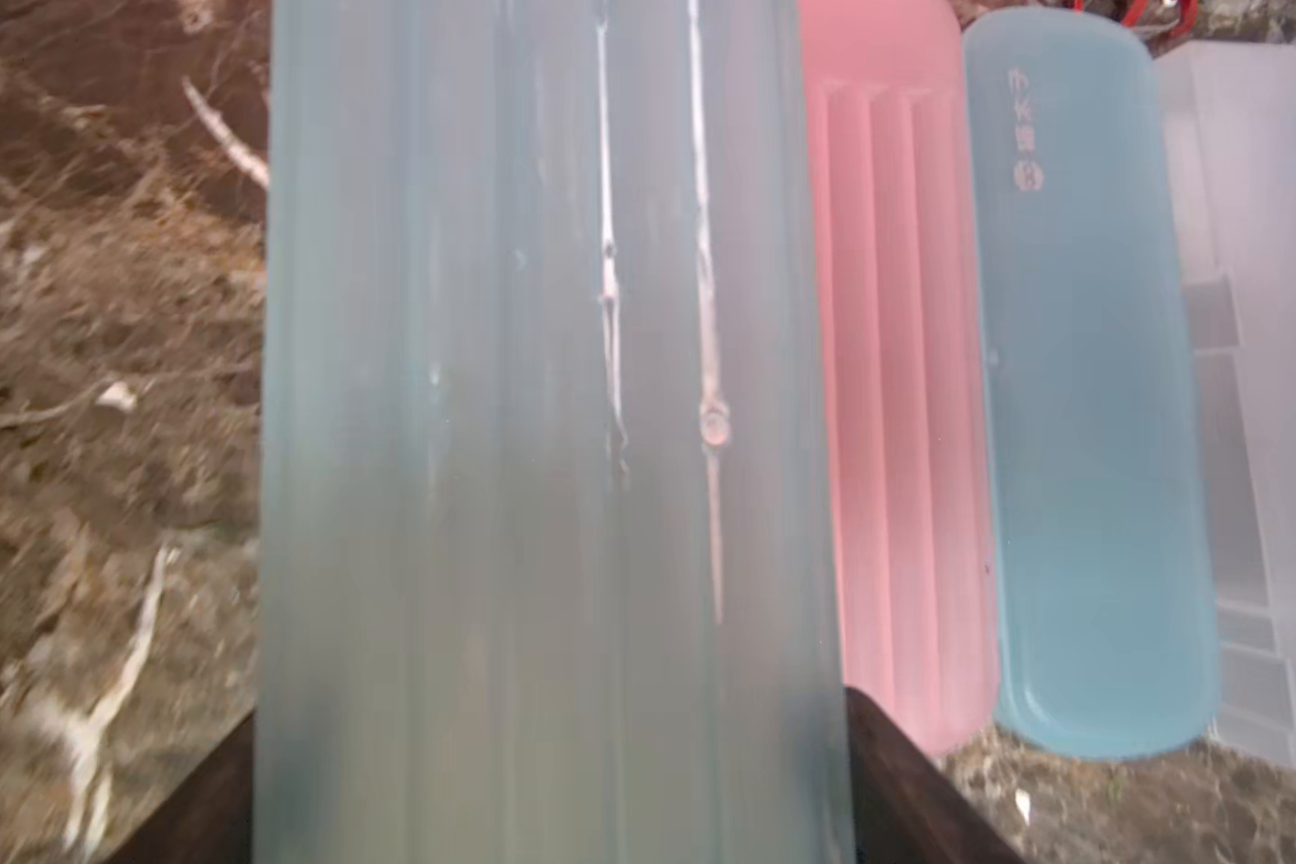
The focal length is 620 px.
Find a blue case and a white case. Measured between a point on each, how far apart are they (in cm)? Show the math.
Blue case: at (1096, 454), depth ≈ 18.4 cm
White case: at (1254, 99), depth ≈ 20.4 cm
Difference across the image ≈ 12.8 cm
Depth difference = 20.4 − 18.4 = 2.0 cm
Distance = √(difference across the image² + depth difference²) = √(12.8² + 2.0²) = 13.0 cm
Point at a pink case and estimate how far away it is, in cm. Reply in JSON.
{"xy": [881, 46], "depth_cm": 19.4}
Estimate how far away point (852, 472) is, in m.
0.173
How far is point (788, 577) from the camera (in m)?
0.083
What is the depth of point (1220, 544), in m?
0.184
